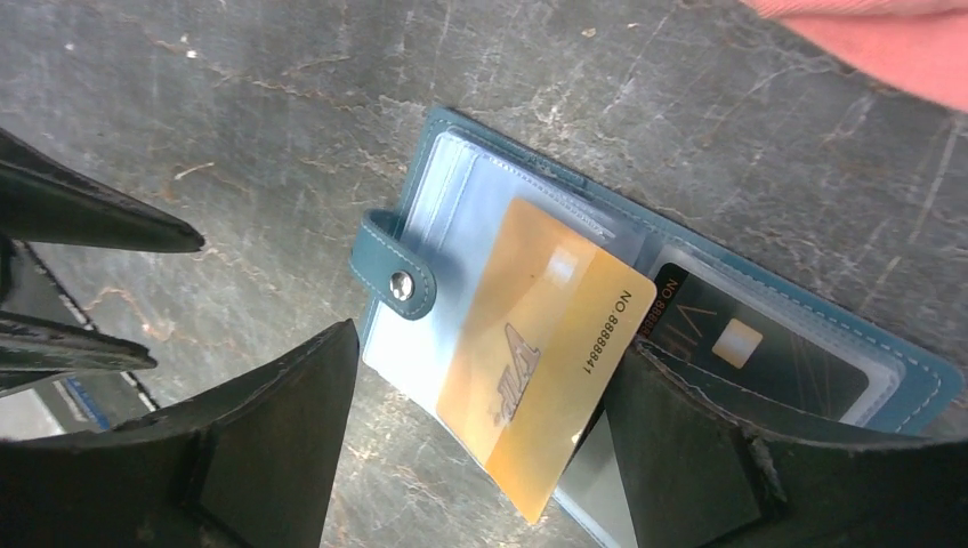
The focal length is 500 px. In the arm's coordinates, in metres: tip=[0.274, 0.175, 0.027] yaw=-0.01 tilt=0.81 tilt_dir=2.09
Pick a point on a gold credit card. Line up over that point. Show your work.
Gold credit card: pixel (563, 299)
Spot straight below the gripper: (484, 326)
Gap right in the picture ≈ 0.027 m
Gap up in the picture ≈ 0.013 m
Picture right, in the arm's axes = (cos(yaw), sin(yaw)) = (cos(-0.01), sin(-0.01)) = (1.000, -0.010)
Picture up, in the arm's axes = (-sin(yaw), cos(yaw)) = (0.010, 1.000)
Move = gap right × picture right + gap up × picture up = 0.027 × (1.000, -0.010) + 0.013 × (0.010, 1.000) = (0.027, 0.013) m
Goal = tip + move = (0.274, 0.175) + (0.027, 0.013) = (0.301, 0.188) m
Length of the move = √(0.027² + 0.013²) = 0.030 m
Lined up before moving (within 0.02 m)? 0.030 ≥ 0.02, so no
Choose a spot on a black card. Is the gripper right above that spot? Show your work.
Black card: pixel (710, 331)
Spot straight below the gripper: (484, 326)
Gap right in the picture ≈ 0.064 m
Gap up in the picture ≈ 0.006 m
Picture right, in the arm's axes = (cos(yaw), sin(yaw)) = (cos(-0.01), sin(-0.01)) = (1.000, -0.010)
Picture up, in the arm's axes = (-sin(yaw), cos(yaw)) = (0.010, 1.000)
Move = gap right × picture right + gap up × picture up = 0.064 × (1.000, -0.010) + 0.006 × (0.010, 1.000) = (0.064, 0.005) m
Goal = tip + move = (0.274, 0.175) + (0.064, 0.005) = (0.338, 0.180) m
Length of the move = √(0.064² + 0.005²) = 0.064 m
Lined up (within 0.02 m)? 0.064 ≥ 0.02, so no
